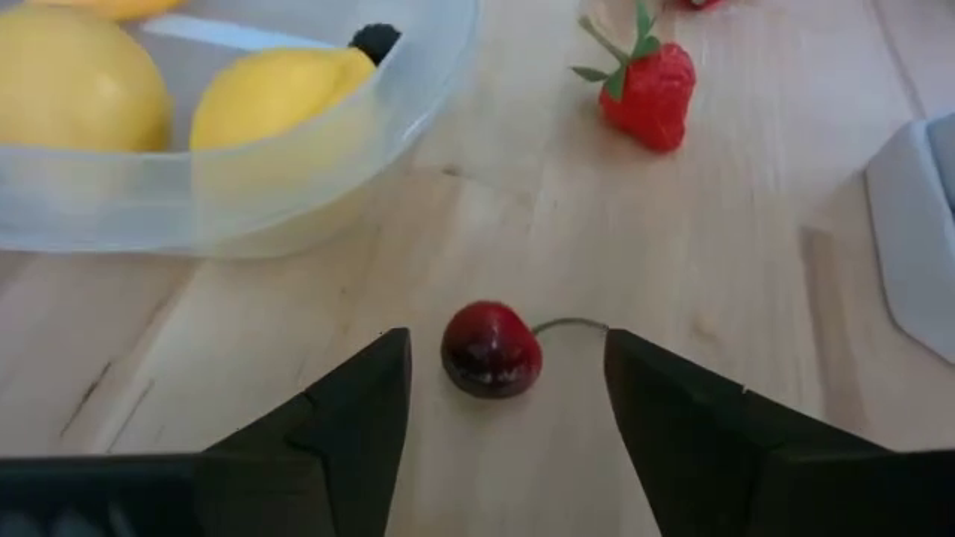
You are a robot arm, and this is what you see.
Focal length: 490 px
[request] Sideways, where's the cherry at <490, 348> compared to the fingertips?
[reply] Left 0.007 meters.
[request] Along the approach vector, what's the offset from the TCP to the cherry at <490, 348>?
[reply] Roughly 0.006 meters.
